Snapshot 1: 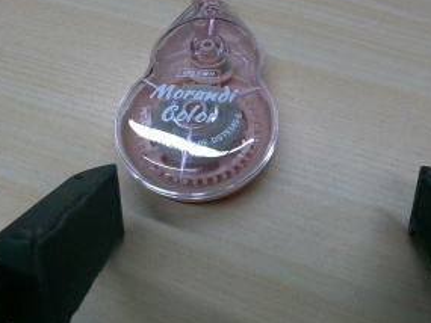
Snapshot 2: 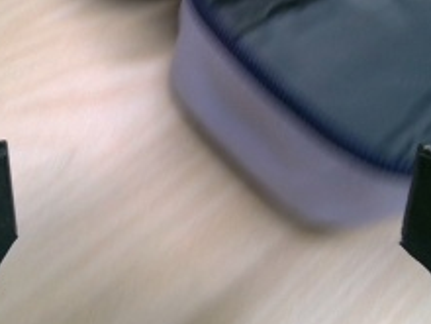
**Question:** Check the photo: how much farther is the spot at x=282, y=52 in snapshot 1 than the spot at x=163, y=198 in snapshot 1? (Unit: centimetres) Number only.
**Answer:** 2.7

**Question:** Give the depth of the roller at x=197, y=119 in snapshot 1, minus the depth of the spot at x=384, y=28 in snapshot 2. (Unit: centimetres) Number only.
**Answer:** -11.4

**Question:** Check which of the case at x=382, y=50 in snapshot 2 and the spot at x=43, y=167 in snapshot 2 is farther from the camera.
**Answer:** case at x=382, y=50 in snapshot 2

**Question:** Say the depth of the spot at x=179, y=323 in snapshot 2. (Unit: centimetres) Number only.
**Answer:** 13.2

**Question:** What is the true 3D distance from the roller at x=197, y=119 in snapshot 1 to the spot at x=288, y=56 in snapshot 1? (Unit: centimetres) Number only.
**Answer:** 5.8

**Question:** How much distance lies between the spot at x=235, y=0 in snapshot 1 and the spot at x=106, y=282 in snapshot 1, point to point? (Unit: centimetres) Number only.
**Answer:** 13.1

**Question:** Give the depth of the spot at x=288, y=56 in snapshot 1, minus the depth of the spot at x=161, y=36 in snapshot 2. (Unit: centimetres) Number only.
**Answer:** -4.6

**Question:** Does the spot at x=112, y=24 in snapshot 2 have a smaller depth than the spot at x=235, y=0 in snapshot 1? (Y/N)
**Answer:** N.

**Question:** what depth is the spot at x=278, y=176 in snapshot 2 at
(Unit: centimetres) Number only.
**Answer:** 14.3

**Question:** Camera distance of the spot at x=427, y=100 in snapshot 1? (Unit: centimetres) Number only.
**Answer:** 12.1

